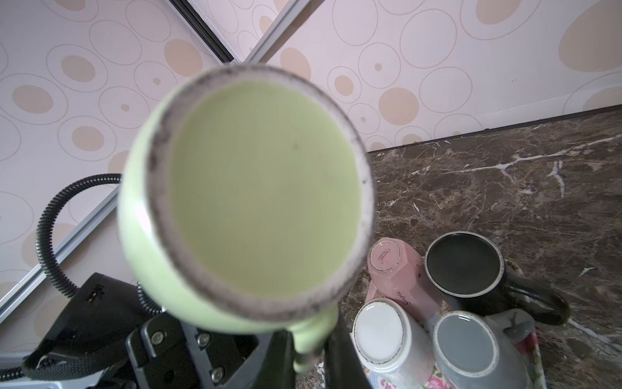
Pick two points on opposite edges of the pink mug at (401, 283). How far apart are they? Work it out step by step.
Physical size ~ 7.0 cm
Edge pixels: (390, 299), (421, 256)
Size in the image = sqrt((421 - 390)**2 + (299 - 256)**2) = 53 px
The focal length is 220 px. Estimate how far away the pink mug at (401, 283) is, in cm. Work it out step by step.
Distance = focal length * physical size / size in the image = 220 * 7.0 / 53 = 29.1 cm
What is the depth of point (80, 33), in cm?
53.2
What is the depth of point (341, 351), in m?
0.06
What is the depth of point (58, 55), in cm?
50.9
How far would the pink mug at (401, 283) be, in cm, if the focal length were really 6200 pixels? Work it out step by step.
Distance = focal length * physical size / size in the image = 6200 * 7.0 / 53 = 818.9 cm
